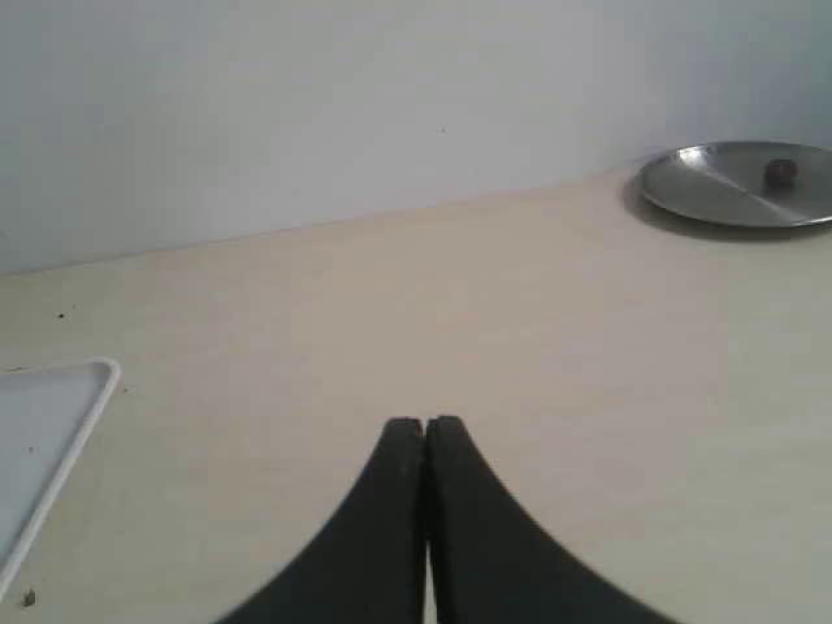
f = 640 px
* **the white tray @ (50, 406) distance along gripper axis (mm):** 298
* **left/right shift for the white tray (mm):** 253 left
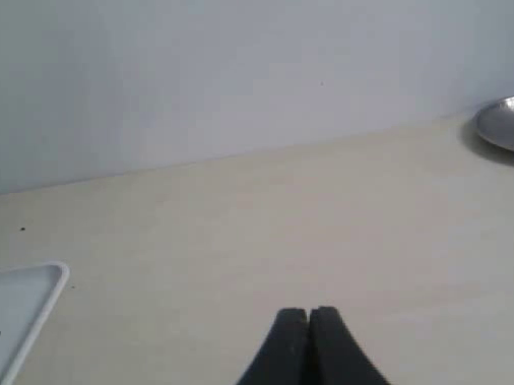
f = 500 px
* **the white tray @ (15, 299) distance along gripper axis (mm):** 298
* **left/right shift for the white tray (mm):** 253 left
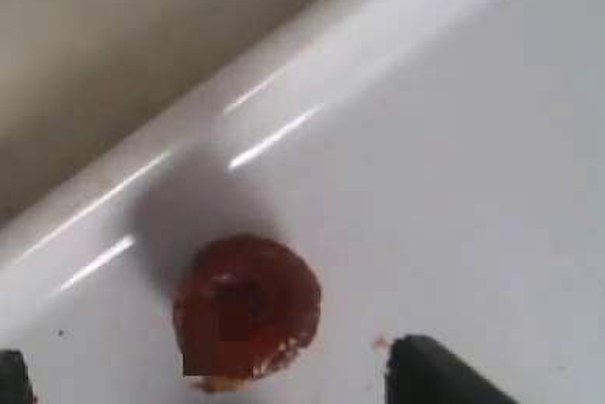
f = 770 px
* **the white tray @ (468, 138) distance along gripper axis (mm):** 41
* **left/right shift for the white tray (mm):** 51 right
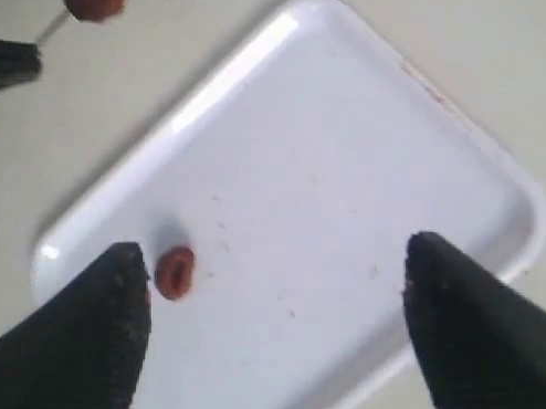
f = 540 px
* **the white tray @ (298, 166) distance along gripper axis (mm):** 177
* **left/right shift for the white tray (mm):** 19 right
